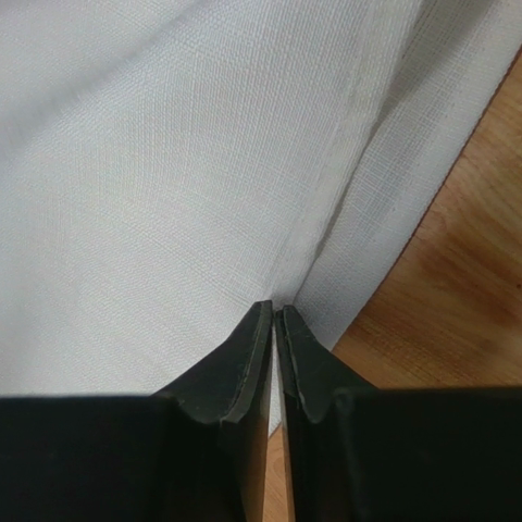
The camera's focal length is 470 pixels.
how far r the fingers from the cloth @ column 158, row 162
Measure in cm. About 6.6 cm straight-line.
